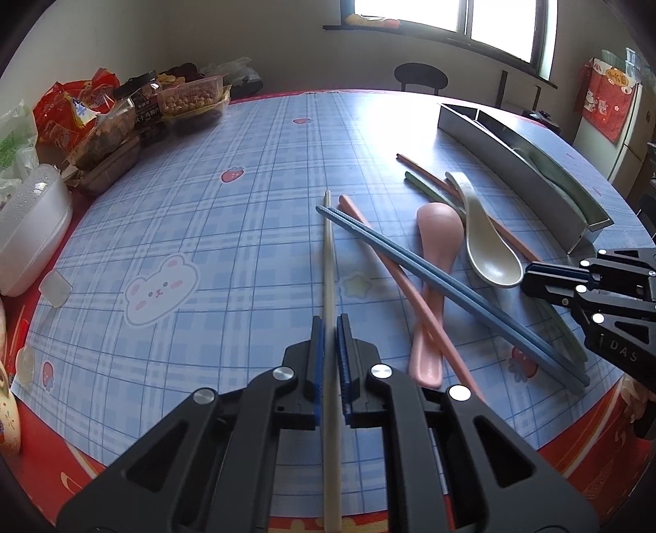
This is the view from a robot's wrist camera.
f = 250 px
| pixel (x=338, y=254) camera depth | 16.4 cm. |
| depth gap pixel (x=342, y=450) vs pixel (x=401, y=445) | 4.5 cm. |
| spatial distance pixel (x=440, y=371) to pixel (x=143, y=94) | 53.1 cm. |
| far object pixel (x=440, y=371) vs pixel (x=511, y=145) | Pixel (x=511, y=145). |
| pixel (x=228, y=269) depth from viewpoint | 15.7 cm. |
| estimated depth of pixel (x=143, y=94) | 27.0 cm. |
